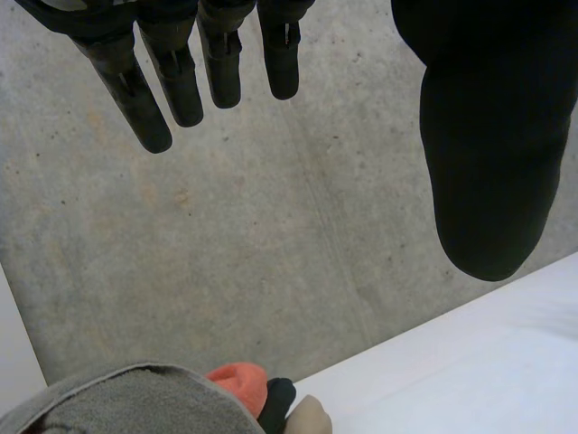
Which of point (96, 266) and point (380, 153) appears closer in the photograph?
point (96, 266)

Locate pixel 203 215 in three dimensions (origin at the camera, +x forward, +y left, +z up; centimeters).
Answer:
(66.8, 16.2, 0.8)

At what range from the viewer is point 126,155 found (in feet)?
2.119

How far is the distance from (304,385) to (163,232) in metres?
0.386

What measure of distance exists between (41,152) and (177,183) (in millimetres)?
238

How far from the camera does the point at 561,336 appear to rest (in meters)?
0.520

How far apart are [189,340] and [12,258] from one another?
336mm

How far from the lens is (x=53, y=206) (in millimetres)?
621

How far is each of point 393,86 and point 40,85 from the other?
67.4 centimetres

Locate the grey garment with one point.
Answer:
[125,402]

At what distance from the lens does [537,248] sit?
79.9 cm

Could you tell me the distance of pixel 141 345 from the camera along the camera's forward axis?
64.1 centimetres

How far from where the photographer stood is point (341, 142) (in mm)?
723

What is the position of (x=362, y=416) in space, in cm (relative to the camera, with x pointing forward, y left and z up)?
(50.0, -10.3, -27.9)

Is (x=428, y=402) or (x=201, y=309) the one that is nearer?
(x=428, y=402)

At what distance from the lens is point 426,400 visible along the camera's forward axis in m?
0.484

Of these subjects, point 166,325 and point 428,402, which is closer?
point 428,402

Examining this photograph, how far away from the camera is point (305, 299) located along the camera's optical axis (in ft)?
2.292
